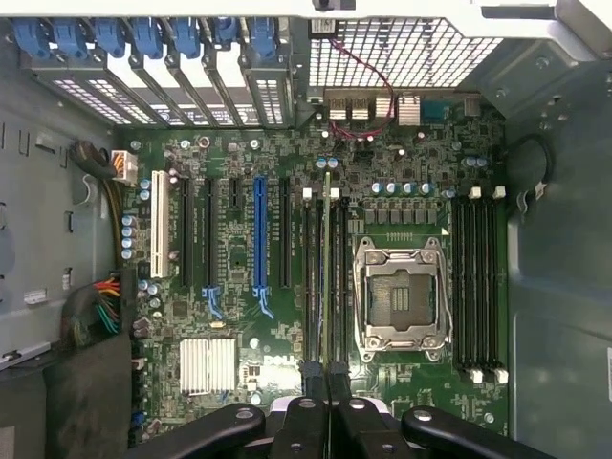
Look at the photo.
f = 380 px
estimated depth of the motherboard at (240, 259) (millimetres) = 314
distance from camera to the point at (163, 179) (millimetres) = 304
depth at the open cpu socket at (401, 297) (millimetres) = 312
